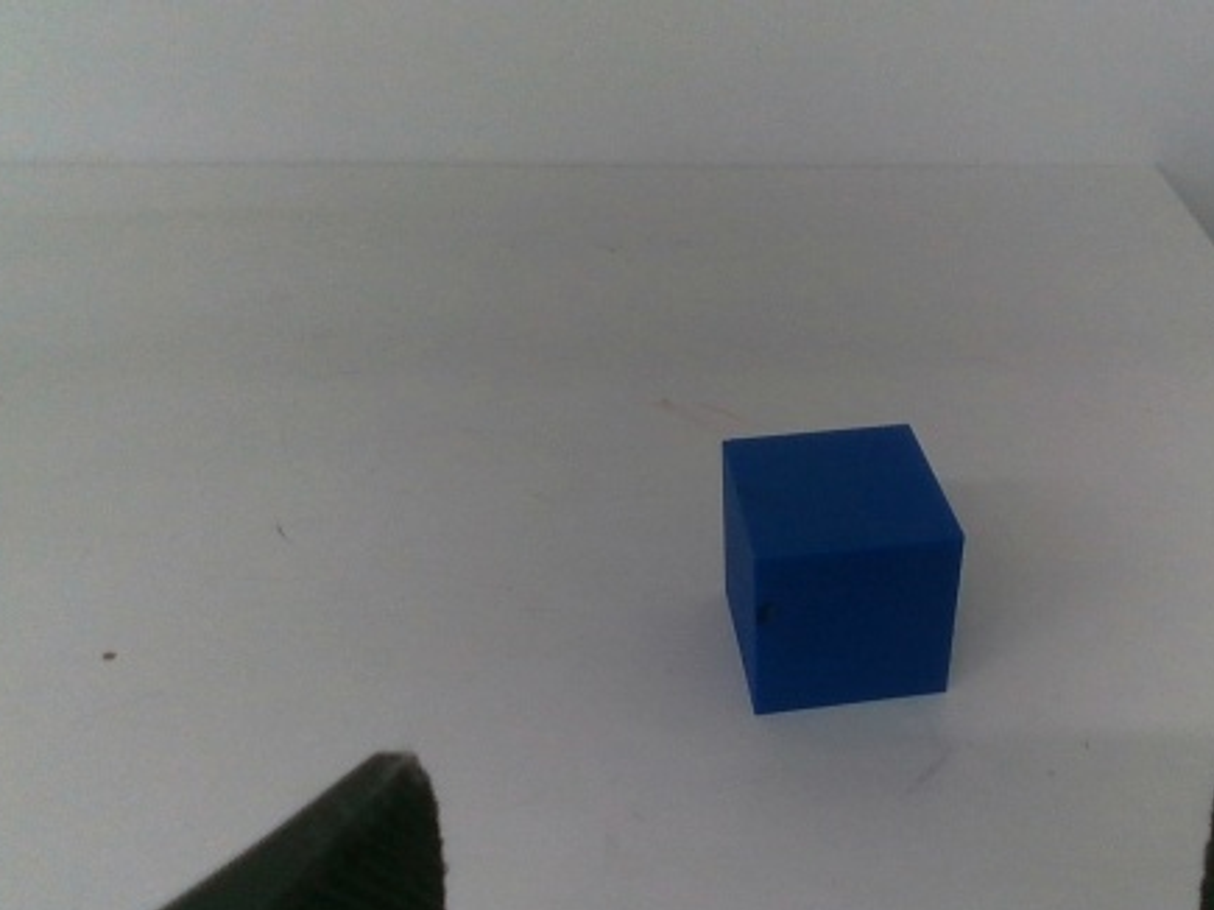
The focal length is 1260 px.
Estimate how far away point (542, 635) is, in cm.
33.9
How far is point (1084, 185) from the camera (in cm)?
60.5
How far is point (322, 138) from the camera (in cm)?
62.3
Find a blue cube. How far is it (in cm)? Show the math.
Location: (847, 534)
Endpoints: (832, 431), (855, 700)
Size in pixels = √((855 - 832)² + (700 - 431)²) = 270 px
Real size ≈ 6.8 cm
Distance = focal length × real size / size in pixels = 1260 × 6.8 / 270 = 31.7 cm
